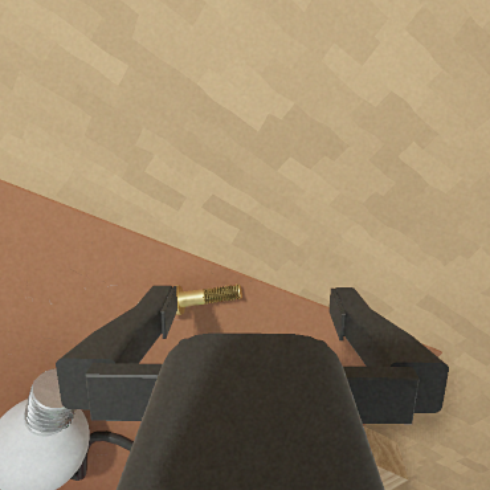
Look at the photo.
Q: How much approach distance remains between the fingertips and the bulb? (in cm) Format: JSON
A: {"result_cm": 2.4}
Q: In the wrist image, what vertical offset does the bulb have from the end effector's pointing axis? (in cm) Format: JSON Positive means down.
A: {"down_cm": 9.7}
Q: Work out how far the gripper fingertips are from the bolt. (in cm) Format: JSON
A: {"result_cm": 4.4}
